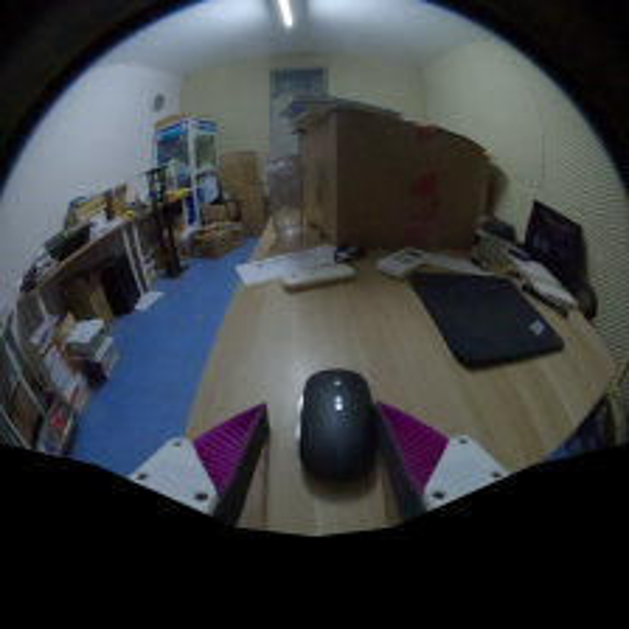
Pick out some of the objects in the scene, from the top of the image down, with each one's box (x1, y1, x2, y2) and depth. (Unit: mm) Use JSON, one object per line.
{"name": "large cardboard box", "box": [300, 110, 489, 250], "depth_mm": 431}
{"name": "white shelving rack", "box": [154, 118, 219, 227], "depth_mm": 2277}
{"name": "large cardboard box", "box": [219, 152, 258, 191], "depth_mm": 2619}
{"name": "clear plastic jar", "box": [267, 154, 303, 239], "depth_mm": 489}
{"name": "brown cardboard box", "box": [241, 197, 270, 239], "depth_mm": 2915}
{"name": "brown cardboard box", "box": [202, 205, 230, 225], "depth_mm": 2668}
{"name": "brown cardboard box", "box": [191, 227, 244, 258], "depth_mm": 2390}
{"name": "white paper sheet", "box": [236, 244, 334, 286], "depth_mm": 436}
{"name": "white calculator", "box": [376, 247, 424, 278], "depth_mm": 423}
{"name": "white paper sheet", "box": [424, 253, 489, 275], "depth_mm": 478}
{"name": "white power strip", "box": [281, 264, 354, 292], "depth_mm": 385}
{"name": "black mouse pad", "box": [410, 272, 564, 365], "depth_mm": 289}
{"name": "black computer mouse", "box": [298, 371, 376, 480], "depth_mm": 145}

